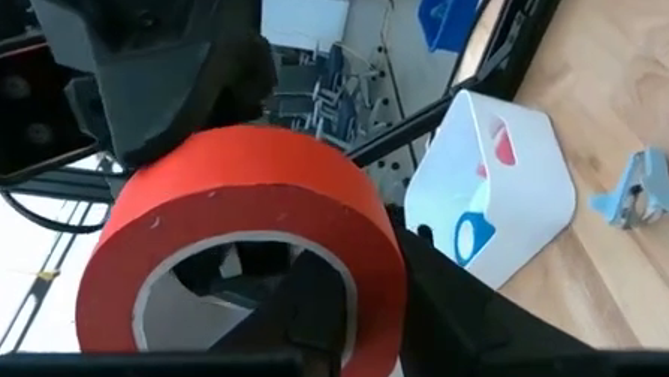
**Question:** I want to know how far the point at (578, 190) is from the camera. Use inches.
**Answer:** around 16.0 in

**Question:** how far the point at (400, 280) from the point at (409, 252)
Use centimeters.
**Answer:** around 0.8 cm

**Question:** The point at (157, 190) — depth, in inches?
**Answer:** around 3.0 in

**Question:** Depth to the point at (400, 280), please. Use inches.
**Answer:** around 3.4 in

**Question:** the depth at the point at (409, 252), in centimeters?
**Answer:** around 9.2 cm

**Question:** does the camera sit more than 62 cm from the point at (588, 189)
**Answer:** no

